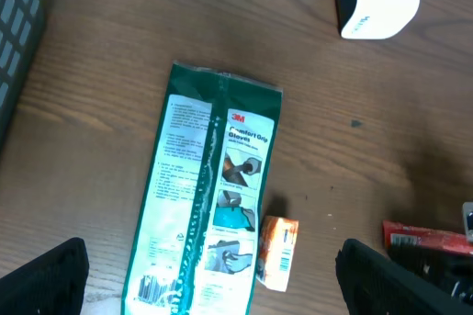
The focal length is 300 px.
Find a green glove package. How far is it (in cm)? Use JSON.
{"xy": [191, 272], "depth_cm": 31.1}
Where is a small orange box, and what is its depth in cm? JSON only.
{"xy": [278, 233], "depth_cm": 32.2}
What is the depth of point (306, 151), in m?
0.395
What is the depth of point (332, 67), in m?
0.420
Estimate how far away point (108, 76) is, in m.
0.377
